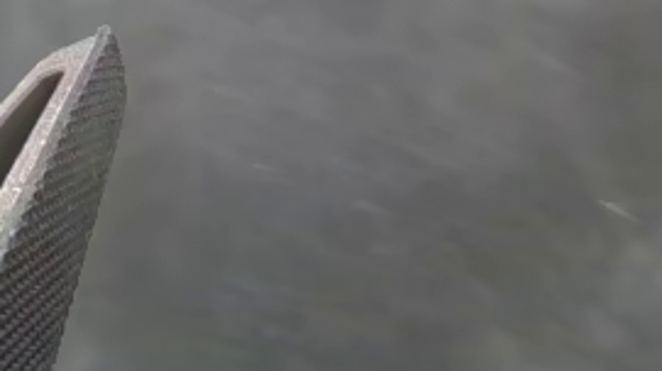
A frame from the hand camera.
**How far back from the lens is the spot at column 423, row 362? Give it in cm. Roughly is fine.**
22 cm, roughly.

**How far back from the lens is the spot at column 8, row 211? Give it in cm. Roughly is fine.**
10 cm, roughly.

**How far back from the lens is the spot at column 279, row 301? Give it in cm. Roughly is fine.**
23 cm, roughly.

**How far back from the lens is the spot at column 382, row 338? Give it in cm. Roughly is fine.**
22 cm, roughly.

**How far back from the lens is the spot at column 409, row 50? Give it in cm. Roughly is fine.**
24 cm, roughly.

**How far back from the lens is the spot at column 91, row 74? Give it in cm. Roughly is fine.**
12 cm, roughly.

